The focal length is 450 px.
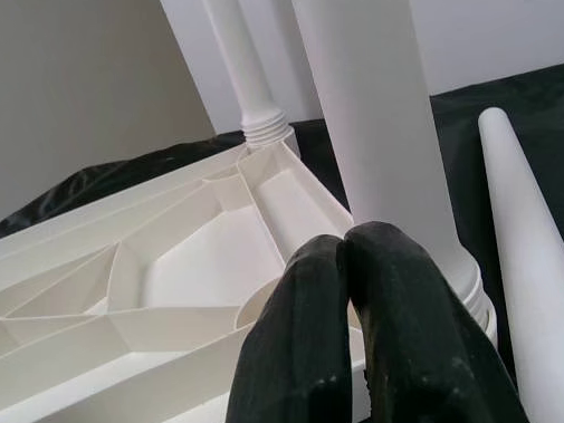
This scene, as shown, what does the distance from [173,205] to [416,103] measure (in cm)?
24.6

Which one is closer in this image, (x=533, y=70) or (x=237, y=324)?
(x=237, y=324)

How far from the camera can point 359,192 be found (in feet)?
0.523

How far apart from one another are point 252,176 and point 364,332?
0.291 metres

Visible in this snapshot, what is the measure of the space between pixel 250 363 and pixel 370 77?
0.333 ft

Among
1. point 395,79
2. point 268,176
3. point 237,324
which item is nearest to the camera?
point 395,79

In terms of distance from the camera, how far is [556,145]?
11.24 inches

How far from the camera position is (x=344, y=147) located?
154 millimetres

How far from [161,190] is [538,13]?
34.5cm

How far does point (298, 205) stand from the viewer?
325 millimetres

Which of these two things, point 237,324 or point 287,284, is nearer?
point 287,284

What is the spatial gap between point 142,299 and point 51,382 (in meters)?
0.077

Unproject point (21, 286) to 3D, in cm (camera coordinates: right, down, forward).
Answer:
(-19.7, 5.7, 35.3)

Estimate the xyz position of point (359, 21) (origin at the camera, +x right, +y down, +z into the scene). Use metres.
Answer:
(0.023, -0.057, 0.132)

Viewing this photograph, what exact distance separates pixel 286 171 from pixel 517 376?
276mm

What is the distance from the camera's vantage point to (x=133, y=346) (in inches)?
9.50

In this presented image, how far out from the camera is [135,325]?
0.243 metres

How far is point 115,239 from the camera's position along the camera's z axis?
1.157 feet

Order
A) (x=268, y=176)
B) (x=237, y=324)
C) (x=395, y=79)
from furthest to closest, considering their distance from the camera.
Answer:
(x=268, y=176)
(x=237, y=324)
(x=395, y=79)

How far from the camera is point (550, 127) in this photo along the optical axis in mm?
311

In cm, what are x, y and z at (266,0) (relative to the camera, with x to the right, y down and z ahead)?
(-1.6, -21.9, 46.1)

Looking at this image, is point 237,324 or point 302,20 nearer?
point 302,20

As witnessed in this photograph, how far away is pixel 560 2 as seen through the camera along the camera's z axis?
0.348 metres
